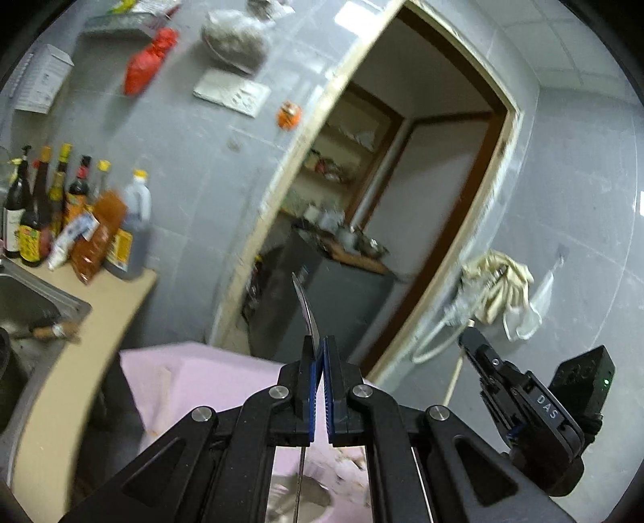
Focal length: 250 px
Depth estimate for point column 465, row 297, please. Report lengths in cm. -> 78.8 cm.
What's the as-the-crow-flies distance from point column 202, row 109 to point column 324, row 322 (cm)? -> 108.6 cm.
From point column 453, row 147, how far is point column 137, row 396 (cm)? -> 175.4 cm.
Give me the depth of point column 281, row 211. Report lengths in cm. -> 186.4 cm.
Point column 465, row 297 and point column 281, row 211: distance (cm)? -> 147.5 cm.
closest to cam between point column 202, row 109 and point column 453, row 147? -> Point column 202, row 109.
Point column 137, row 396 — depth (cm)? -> 30.3 cm.
